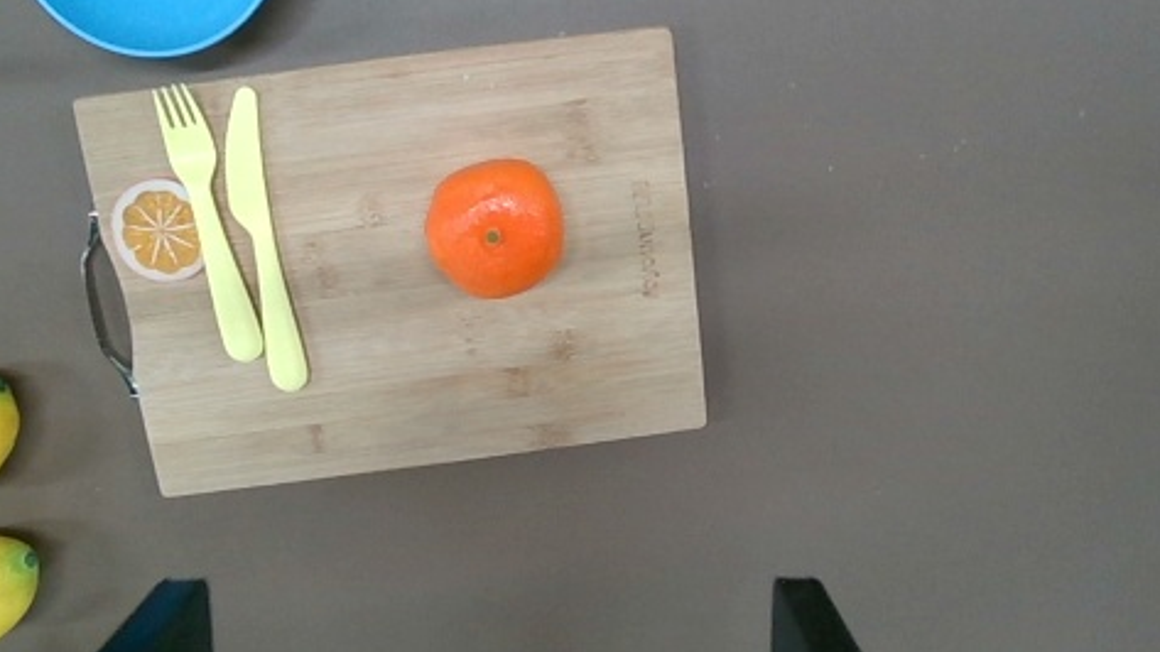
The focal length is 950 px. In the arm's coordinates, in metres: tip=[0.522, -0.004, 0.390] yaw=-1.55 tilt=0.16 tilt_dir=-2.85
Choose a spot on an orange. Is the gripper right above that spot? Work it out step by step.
Orange: pixel (494, 216)
Spot straight below the gripper: (507, 212)
Offset right in the image ≈ -0.006 m
Offset up in the image ≈ -0.002 m
Image right, in the arm's axes = (cos(yaw), sin(yaw)) = (cos(-1.55), sin(-1.55)) = (0.021, -1.000)
Image up, in the arm's axes = (-sin(yaw), cos(yaw)) = (1.000, 0.021)
Move = offset right × image right + offset up × image up = -0.006 × (0.021, -1.000) + (-0.002) × (1.000, 0.021) = (-0.002, 0.006) m
Goal = tip + move = (0.522, -0.004) + (-0.002, 0.006) = (0.520, 0.002) m
Length of the move = √((-0.002)² + 0.006²) = 0.006 m
Lined up (within 0.02 m)? 0.006 < 0.02, so yes
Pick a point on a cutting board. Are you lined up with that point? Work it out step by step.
Cutting board: pixel (430, 376)
Spot straight below the gripper: (507, 212)
Offset right in the image ≈ -0.047 m
Offset up in the image ≈ -0.106 m
Image right, in the arm's axes = (cos(yaw), sin(yaw)) = (cos(-1.55), sin(-1.55)) = (0.021, -1.000)
Image up, in the arm's axes = (-sin(yaw), cos(yaw)) = (1.000, 0.021)
Move = offset right × image right + offset up × image up = -0.047 × (0.021, -1.000) + (-0.106) × (1.000, 0.021) = (-0.107, 0.045) m
Goal = tip + move = (0.522, -0.004) + (-0.107, 0.045) = (0.415, 0.041) m
Length of the move = √((-0.107)² + 0.045²) = 0.116 m
Lined up (within 0.02 m)? 0.116 ≥ 0.02, so no
